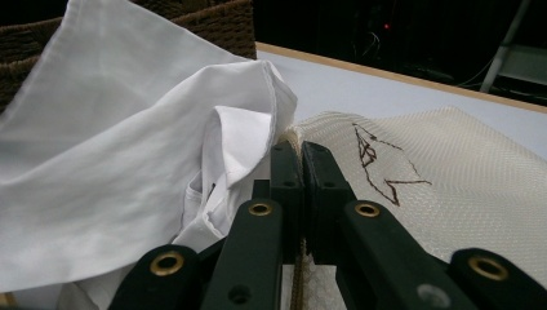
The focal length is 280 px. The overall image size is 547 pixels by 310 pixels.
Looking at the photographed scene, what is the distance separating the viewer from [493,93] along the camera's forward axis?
135.0 cm

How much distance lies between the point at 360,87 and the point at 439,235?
272 mm

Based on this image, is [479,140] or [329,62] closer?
[479,140]

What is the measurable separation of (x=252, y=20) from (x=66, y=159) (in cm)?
33.9

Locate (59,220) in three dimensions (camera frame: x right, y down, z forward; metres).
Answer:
(-0.142, 0.044, 0.185)

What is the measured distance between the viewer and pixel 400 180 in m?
0.25

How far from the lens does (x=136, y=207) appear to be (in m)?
0.20

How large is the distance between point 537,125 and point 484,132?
0.09m

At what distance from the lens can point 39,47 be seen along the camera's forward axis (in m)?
0.45

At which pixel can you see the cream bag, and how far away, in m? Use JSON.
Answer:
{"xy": [452, 187], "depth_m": 0.250}

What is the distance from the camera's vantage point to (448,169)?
26.7 centimetres

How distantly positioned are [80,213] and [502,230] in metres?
0.31

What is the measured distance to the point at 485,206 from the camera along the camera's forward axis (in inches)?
9.26

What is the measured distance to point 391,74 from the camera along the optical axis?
0.48m

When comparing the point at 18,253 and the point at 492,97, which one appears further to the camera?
the point at 492,97

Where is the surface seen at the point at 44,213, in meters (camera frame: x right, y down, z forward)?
(-0.149, 0.039, 0.182)

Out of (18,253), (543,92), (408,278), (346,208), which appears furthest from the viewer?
(543,92)

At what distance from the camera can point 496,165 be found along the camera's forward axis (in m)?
0.26
